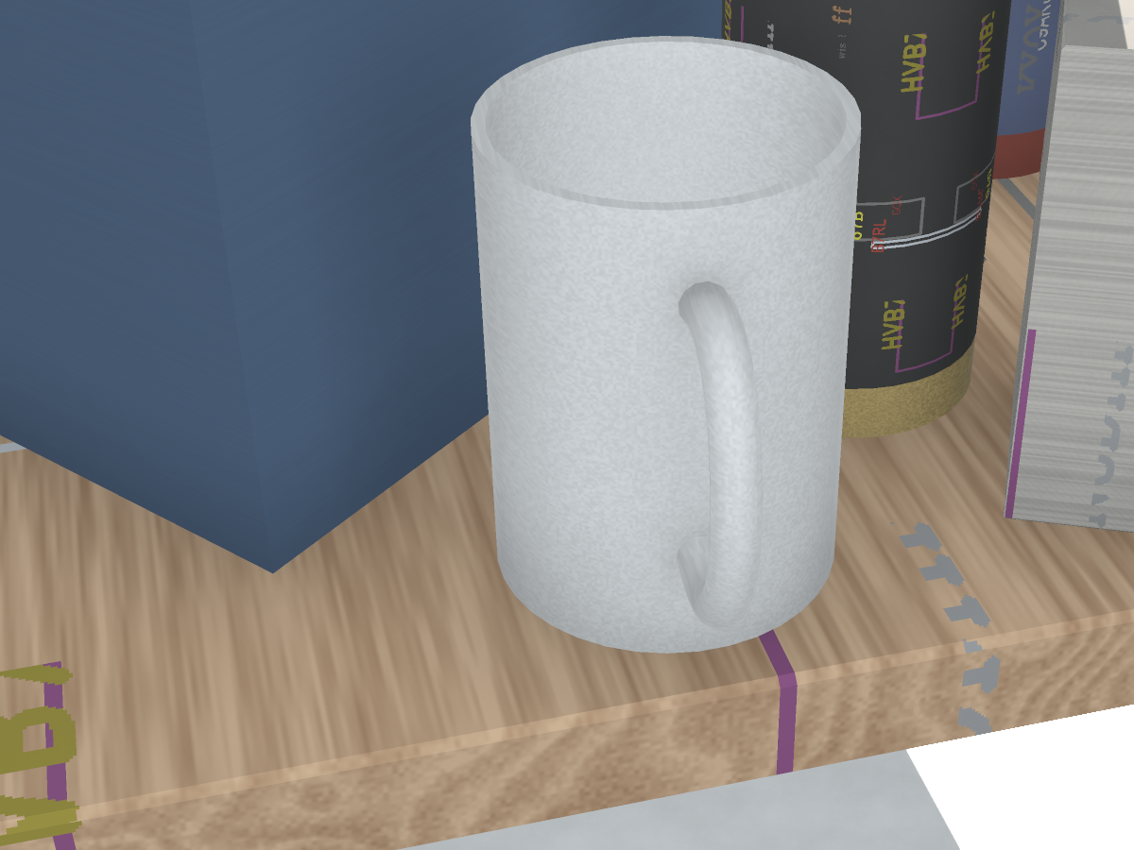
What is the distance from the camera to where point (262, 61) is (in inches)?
15.76

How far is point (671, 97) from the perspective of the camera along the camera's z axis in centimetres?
44.0

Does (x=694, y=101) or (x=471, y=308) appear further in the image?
(x=471, y=308)

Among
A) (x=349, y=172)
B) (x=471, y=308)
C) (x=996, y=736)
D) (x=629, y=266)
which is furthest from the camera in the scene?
(x=996, y=736)

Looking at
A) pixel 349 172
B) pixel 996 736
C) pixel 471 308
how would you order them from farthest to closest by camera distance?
1. pixel 996 736
2. pixel 471 308
3. pixel 349 172

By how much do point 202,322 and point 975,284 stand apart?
0.632 ft

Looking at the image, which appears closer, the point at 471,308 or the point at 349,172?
the point at 349,172

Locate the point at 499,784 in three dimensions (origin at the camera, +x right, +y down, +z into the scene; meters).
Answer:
(-0.014, 0.077, 0.422)

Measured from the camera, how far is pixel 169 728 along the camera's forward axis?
41.8 cm

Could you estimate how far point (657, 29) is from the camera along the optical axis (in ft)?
1.69

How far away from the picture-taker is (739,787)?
150.3 cm

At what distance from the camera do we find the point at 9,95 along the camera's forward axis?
0.43 m

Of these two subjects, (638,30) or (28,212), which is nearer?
(28,212)

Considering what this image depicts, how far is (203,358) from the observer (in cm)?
43.4

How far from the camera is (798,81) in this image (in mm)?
422

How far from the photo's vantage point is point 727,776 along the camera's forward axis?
0.44 m

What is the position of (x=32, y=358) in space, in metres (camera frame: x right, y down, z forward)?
(-0.130, -0.016, 0.480)

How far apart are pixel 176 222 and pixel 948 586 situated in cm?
19.0

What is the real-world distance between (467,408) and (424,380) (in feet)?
0.07

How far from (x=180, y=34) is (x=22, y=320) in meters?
0.12

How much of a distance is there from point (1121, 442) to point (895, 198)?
7.6 cm

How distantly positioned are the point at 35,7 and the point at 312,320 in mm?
89

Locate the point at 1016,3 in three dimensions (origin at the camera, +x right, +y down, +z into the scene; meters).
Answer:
(0.131, -0.123, 0.575)
